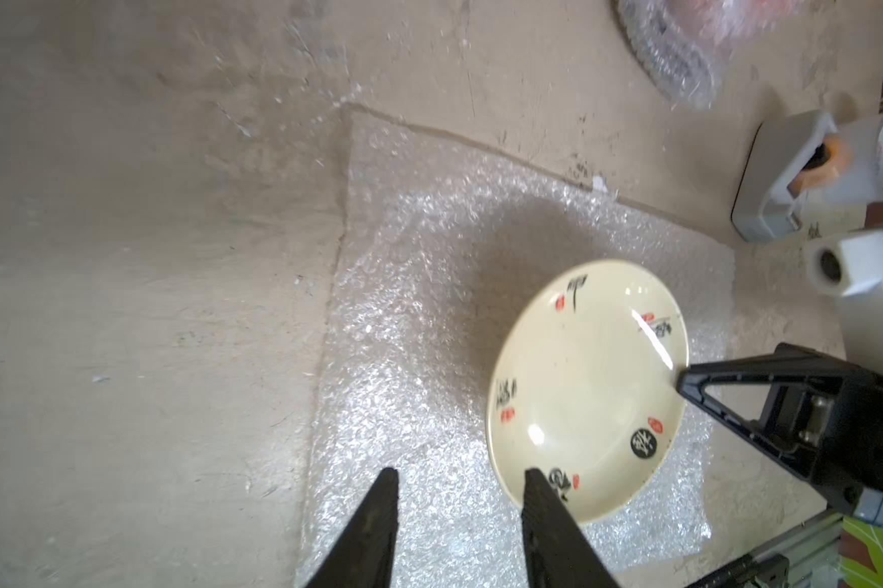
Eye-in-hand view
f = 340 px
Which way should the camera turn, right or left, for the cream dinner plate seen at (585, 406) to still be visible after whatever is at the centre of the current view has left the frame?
right
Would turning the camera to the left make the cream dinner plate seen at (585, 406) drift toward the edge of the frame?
yes
